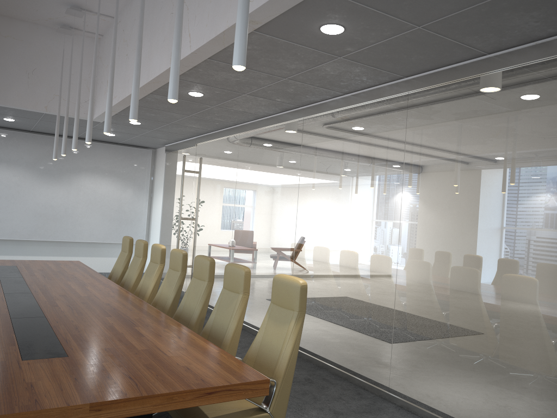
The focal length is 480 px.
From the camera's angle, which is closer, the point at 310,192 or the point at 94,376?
the point at 94,376

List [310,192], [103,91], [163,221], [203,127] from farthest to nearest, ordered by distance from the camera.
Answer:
[163,221] > [203,127] > [103,91] > [310,192]

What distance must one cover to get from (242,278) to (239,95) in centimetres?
301

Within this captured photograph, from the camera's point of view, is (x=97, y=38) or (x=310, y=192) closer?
(x=97, y=38)

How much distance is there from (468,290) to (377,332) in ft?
4.29

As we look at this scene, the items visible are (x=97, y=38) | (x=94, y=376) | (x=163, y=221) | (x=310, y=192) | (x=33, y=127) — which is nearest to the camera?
(x=94, y=376)

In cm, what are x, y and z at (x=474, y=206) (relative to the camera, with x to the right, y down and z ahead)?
(181, -2, 447)

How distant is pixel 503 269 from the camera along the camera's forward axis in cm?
418

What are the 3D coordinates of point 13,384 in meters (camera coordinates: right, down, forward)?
(-1.40, 0.93, 2.55)

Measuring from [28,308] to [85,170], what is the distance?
8026mm

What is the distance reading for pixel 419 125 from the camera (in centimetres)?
511

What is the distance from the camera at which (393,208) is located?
5344mm

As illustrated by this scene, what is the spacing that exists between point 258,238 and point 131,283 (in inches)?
81.4

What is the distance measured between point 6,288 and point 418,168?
467cm

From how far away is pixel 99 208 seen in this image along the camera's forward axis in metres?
12.0

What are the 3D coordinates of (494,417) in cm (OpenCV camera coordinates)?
(186, 180, 415)

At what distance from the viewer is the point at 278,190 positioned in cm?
740

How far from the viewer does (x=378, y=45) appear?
173 inches

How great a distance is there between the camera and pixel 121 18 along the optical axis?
7.69 m

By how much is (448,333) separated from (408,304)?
21.7 inches

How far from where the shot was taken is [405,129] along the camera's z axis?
5271 mm

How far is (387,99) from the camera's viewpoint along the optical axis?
554 cm

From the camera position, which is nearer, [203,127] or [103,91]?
[103,91]
